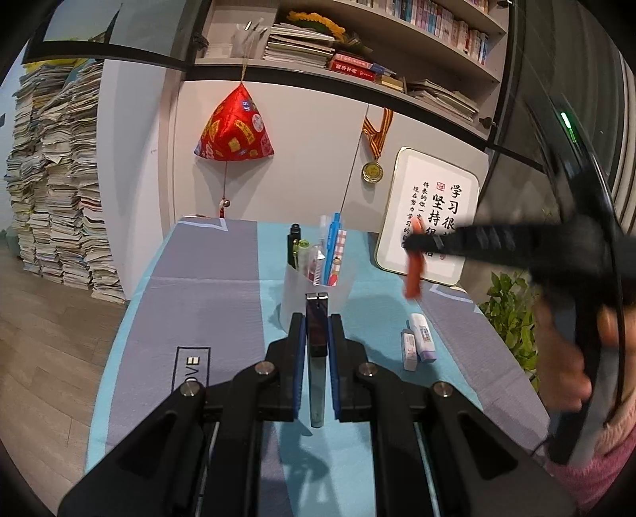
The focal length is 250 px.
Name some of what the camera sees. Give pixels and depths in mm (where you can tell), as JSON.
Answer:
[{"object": "red cloth pyramid ornament", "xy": [235, 127], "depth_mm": 429}, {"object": "leafy plant", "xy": [513, 314]}, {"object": "framed calligraphy board", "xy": [431, 223], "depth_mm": 430}, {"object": "gold medal", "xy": [373, 172], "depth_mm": 675}]

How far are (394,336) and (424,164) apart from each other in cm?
32.2

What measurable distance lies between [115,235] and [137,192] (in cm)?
18.8

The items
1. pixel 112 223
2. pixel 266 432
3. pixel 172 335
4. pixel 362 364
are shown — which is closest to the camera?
pixel 362 364

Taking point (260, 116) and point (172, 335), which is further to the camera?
point (260, 116)

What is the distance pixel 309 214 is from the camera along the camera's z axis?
0.74 m

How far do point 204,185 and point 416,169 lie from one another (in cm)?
55.6

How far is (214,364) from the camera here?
222 mm

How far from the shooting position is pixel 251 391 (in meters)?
0.06

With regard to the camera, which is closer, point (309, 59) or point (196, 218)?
point (196, 218)

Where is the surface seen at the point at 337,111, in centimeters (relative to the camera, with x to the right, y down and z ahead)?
(5.0, -39.9, 56.9)

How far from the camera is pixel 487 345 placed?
1.049 feet

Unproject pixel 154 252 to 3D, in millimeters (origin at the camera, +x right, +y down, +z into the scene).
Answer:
(-518, -24, 643)

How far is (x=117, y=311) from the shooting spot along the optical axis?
29.54 inches

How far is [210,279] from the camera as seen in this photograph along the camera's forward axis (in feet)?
1.07

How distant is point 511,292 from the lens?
1.780ft

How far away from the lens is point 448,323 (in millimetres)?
353

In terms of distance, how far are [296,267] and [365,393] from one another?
167 millimetres
